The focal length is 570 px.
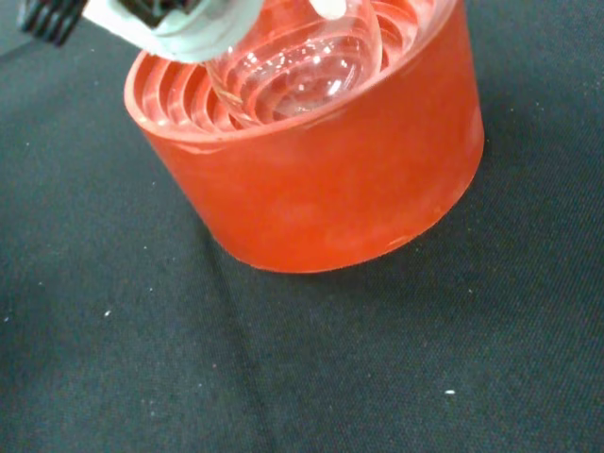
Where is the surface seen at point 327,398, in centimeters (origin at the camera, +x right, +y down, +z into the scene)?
(0.5, 3.9, 13.3)

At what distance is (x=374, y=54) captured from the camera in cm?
15.3

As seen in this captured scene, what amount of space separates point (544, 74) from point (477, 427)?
0.118 meters

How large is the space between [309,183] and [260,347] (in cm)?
4.5

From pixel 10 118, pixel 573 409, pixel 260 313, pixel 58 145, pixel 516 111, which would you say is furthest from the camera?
pixel 10 118

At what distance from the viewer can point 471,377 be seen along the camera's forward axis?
0.411 feet

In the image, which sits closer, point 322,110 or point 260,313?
point 322,110

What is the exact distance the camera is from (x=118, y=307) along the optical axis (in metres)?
0.176

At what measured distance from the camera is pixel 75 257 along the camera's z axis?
0.658ft

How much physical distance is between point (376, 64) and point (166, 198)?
93 mm

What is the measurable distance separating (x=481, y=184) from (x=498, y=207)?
1.0 cm

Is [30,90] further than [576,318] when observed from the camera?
Yes

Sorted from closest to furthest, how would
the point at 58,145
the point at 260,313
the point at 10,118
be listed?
the point at 260,313, the point at 58,145, the point at 10,118

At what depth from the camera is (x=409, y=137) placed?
137mm

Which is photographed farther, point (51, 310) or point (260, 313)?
point (51, 310)

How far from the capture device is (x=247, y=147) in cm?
12.9

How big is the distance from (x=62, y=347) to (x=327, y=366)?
0.084 metres

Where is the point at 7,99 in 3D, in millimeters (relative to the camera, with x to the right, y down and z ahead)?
(-161, -69, 315)

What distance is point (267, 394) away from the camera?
0.139 metres

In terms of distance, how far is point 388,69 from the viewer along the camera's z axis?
12.6 centimetres

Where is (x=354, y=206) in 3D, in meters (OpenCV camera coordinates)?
(0.012, -0.005, 0.142)

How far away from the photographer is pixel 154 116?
15.4 centimetres

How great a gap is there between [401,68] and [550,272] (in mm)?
59
